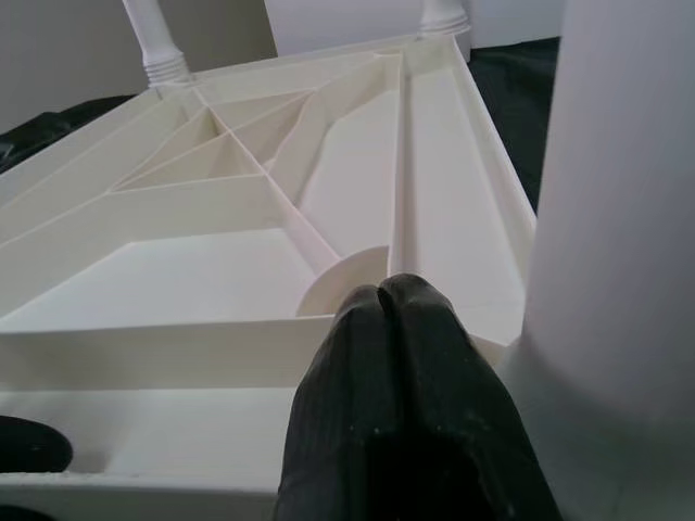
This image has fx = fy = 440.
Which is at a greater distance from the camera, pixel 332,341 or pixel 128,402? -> Pixel 128,402.
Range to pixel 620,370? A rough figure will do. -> 7 cm.
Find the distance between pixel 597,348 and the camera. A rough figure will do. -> 7 cm.
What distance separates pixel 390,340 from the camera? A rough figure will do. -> 7 cm.
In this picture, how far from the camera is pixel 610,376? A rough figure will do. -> 7 cm.
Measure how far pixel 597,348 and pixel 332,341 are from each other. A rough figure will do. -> 4 cm.
